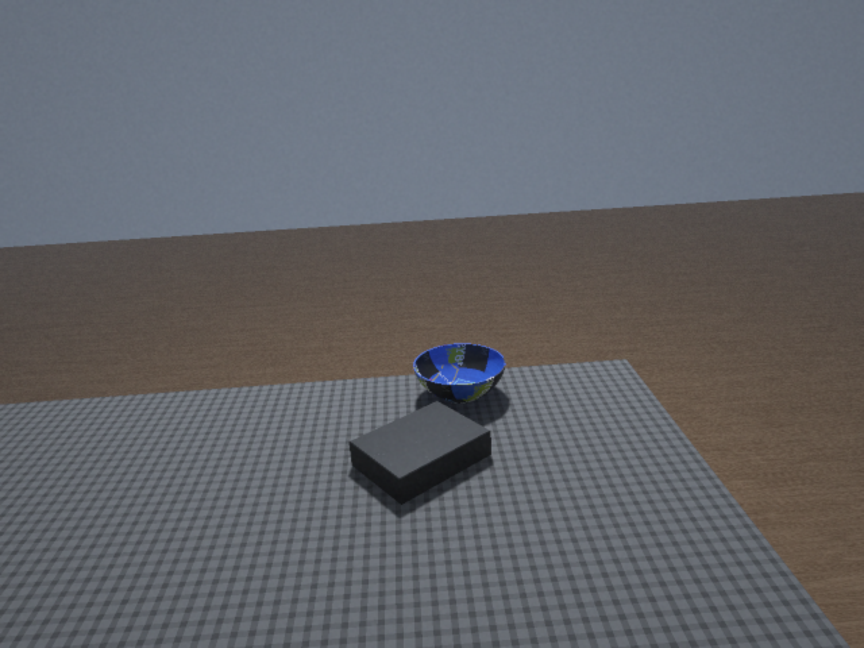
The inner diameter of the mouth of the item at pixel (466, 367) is 9 centimeters.
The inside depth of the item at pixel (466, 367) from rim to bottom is 3 centimeters.
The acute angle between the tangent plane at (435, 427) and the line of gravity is 90°.
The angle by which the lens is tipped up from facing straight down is 67°.
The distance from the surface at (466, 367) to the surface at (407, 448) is 17 centimeters.
